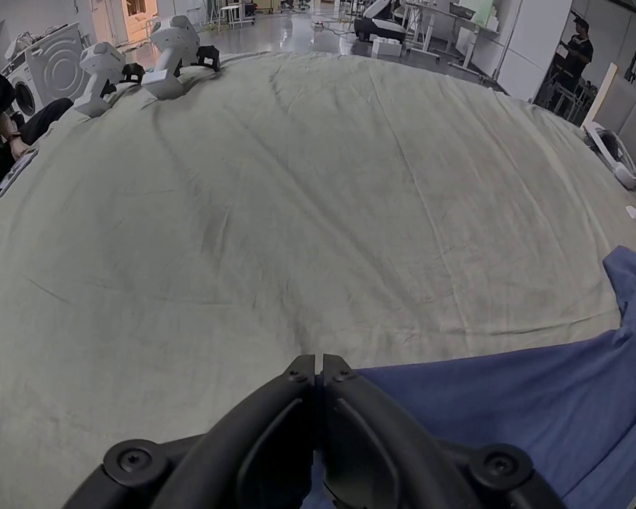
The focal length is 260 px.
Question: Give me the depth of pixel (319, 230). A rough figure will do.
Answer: 240 mm

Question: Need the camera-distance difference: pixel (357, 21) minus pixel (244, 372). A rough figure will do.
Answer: 2350 mm

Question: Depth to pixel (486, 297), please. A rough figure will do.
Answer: 214 mm

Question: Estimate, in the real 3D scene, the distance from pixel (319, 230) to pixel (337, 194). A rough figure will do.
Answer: 54 mm

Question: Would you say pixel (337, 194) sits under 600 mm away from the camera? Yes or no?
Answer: yes

